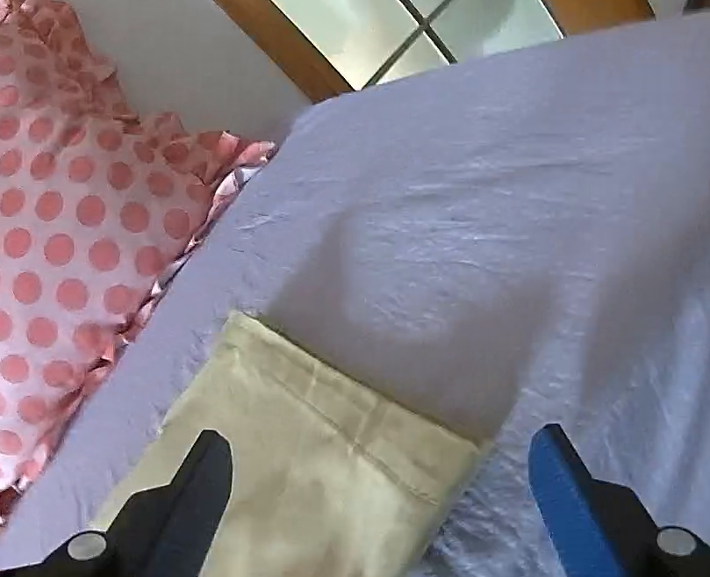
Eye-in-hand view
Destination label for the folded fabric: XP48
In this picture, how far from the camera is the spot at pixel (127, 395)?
37.2 centimetres.

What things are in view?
Polka-dot pillow, yellowish fabric, lavender sheet, gripper fingers, paned glass

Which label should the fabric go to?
XP48

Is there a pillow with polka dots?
Yes, there is.

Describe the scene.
A yellowish piece of fabric lies on a wrinkled lavender sheet, between two dark gripper fingers. A ruffled pink polka-dot pillow is on the left, and glass panes with wooden framing are at the top.

